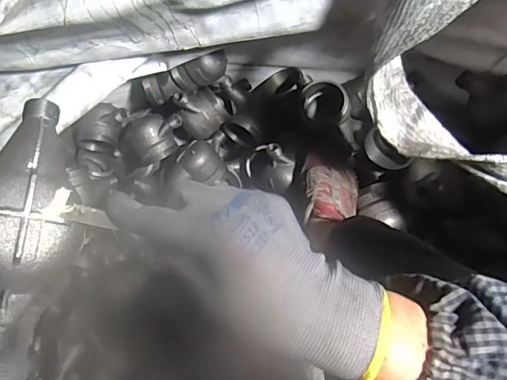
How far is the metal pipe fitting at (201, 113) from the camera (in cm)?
83.9
